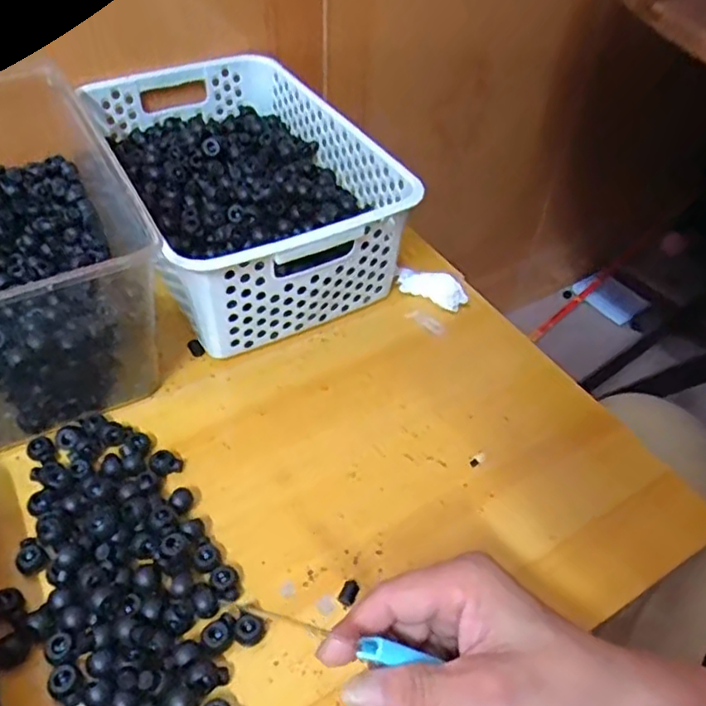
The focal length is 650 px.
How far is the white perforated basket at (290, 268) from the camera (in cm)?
58.7
